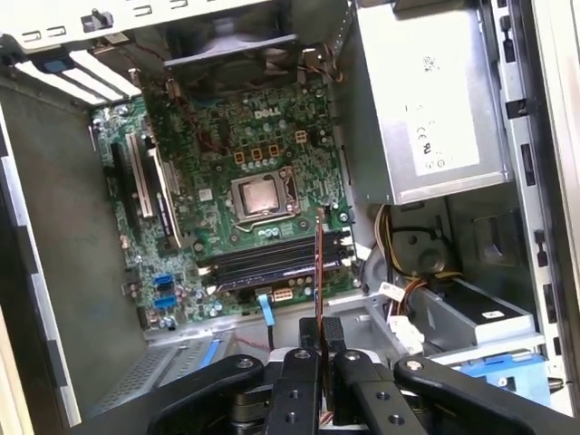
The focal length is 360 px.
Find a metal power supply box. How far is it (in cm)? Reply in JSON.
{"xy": [418, 99], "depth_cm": 23.1}
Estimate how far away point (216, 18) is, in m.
0.22
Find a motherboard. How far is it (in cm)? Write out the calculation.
Location: (222, 183)
Edges: (114, 209), (340, 167)
Size in the image = √((340 − 114)² + (209 − 167)²) = 230 px
Actual size ≈ 24.4 cm
Distance = focal length × actual size / size in the image = 360 × 24.4 / 230 = 38.2 cm
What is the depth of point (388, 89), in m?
0.23
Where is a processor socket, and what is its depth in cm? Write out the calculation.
Location: (263, 197)
Edges: (232, 201), (296, 190)
Size in the image = √((296 − 232)² + (201 − 190)²) = 65 px
Actual size ≈ 6.7 cm
Distance = focal length × actual size / size in the image = 360 × 6.7 / 65 = 37.1 cm
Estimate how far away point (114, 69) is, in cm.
29.5
